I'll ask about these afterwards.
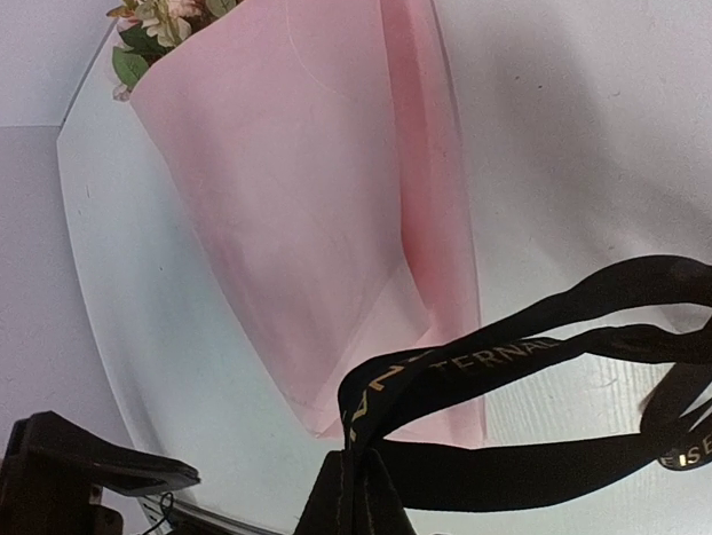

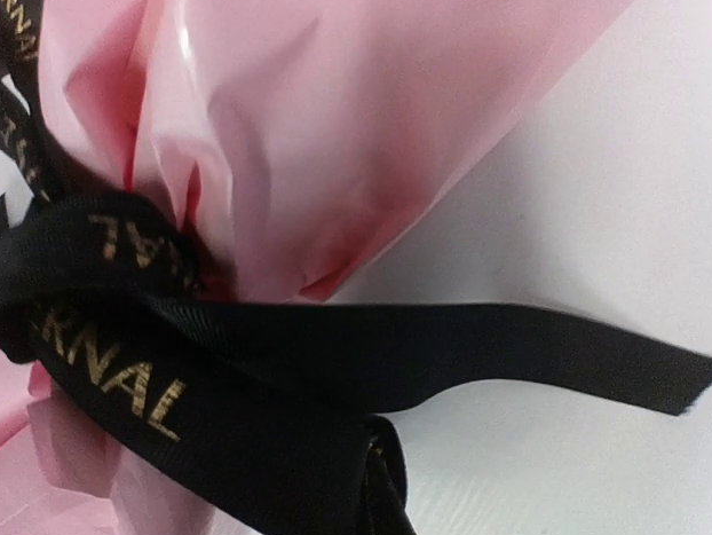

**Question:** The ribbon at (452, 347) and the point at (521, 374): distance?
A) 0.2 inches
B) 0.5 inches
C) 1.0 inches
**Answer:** C

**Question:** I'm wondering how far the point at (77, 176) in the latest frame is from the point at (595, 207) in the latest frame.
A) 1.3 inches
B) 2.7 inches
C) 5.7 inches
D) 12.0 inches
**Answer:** C

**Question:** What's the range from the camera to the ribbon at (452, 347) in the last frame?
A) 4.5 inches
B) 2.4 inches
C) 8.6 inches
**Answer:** A

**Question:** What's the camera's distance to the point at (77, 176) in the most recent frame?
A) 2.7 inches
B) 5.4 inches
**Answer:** A

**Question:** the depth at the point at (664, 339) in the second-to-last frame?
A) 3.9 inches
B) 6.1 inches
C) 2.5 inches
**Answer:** B

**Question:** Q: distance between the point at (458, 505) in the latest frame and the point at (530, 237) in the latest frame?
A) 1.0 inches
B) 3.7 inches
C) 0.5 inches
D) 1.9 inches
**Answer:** B

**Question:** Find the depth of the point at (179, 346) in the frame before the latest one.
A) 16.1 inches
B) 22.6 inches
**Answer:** A

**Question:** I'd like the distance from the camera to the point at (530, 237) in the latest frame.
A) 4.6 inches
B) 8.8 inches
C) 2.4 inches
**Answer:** A

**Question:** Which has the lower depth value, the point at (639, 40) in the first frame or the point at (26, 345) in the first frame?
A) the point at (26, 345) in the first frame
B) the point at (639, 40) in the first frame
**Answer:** B

